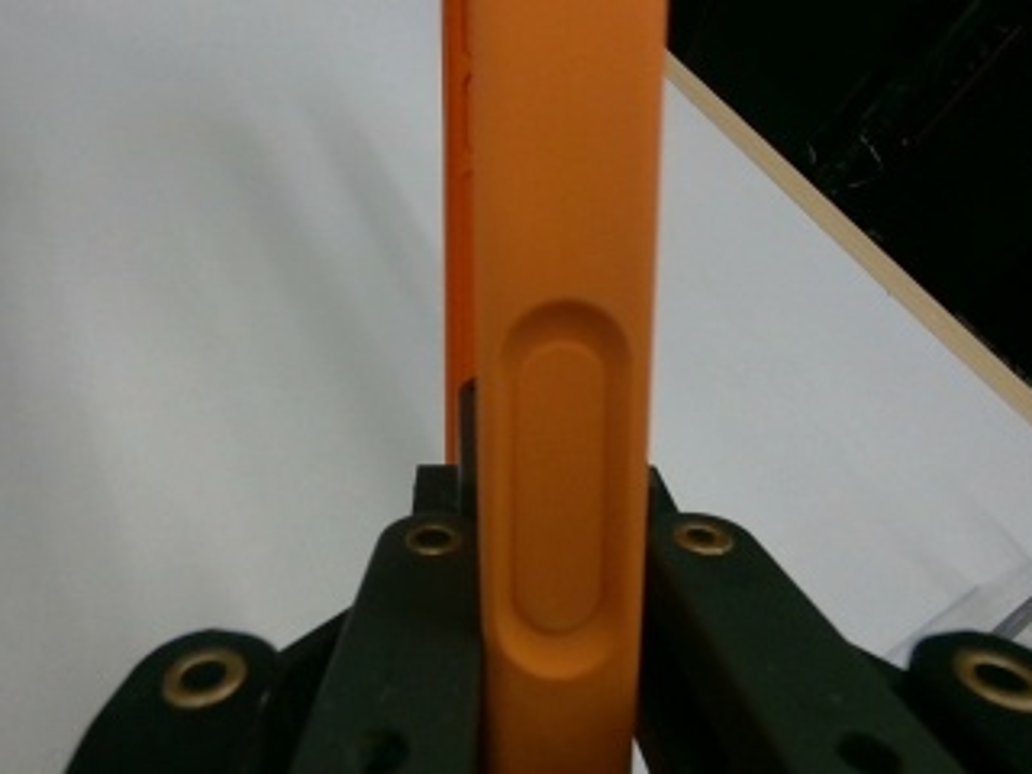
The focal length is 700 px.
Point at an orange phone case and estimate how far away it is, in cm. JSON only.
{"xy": [562, 56], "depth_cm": 4.8}
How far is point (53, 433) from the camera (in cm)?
18.5
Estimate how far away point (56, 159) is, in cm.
25.1
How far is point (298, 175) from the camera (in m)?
0.293
